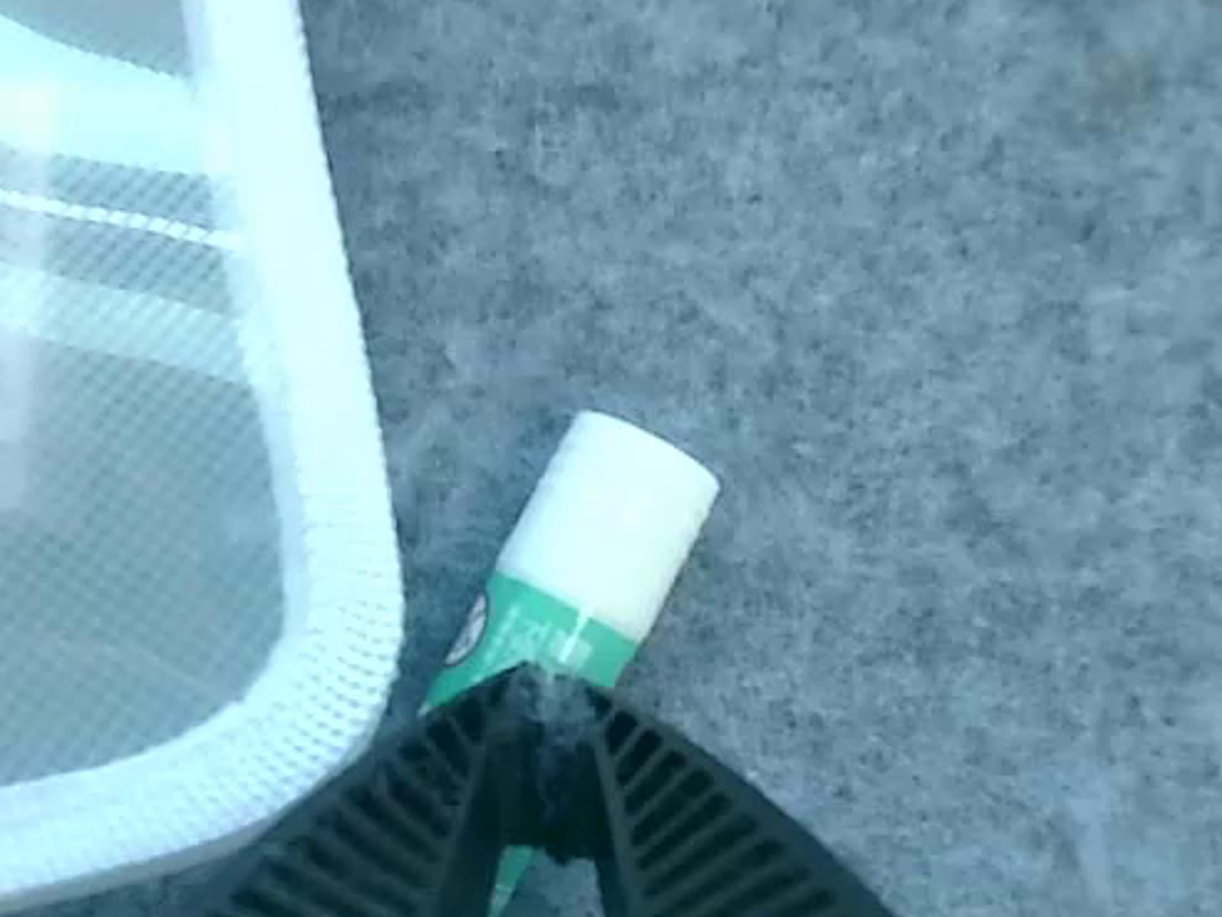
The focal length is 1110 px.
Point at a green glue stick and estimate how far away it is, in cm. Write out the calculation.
Position in the image: (591, 544)
Edge pixels: (504, 552), (648, 628)
Apparent size = sqrt((648 - 504)**2 + (628 - 552)**2) = 163 px
Real size ~ 1.9 cm
Depth = focal length * real size / apparent size = 1110 * 1.9 / 163 = 12.9 cm
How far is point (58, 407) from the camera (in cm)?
14.5
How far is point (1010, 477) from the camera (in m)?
0.142
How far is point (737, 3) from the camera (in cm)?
15.7
